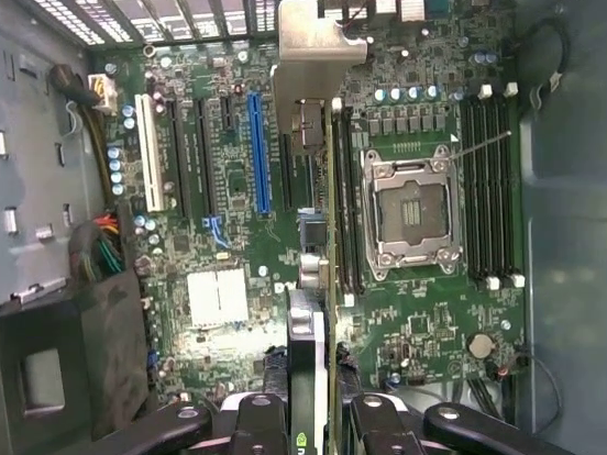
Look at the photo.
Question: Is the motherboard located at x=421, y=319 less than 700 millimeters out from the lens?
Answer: yep

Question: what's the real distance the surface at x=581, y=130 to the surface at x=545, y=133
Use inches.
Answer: Approximately 1.5 inches.

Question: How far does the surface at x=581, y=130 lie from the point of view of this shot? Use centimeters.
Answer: Roughly 29.1 centimeters from the viewpoint.

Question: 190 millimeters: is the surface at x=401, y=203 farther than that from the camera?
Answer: yep

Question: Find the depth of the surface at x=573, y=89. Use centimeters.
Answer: It's roughly 29.5 centimeters from the lens.

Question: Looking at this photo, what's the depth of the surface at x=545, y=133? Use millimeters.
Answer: It's roughly 329 millimeters from the lens.

